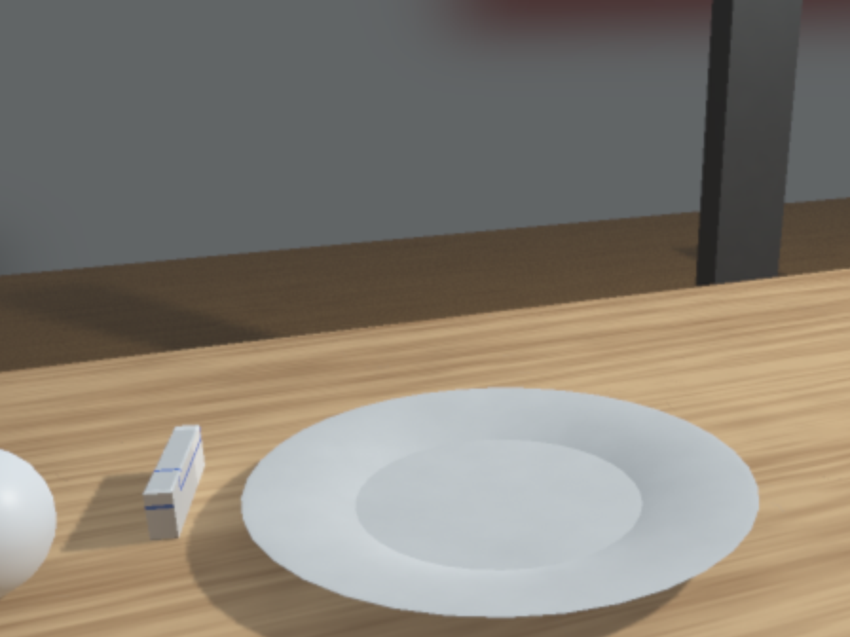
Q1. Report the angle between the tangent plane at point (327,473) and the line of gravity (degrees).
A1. 75

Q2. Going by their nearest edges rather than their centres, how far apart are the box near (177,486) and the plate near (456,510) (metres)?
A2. 0.026

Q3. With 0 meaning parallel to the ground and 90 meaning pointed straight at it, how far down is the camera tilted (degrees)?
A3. 15

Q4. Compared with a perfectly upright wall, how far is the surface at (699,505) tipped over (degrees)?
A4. 80

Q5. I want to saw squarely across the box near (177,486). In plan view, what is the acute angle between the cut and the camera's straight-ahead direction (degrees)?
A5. 86

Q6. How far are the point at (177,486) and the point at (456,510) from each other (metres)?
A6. 0.115

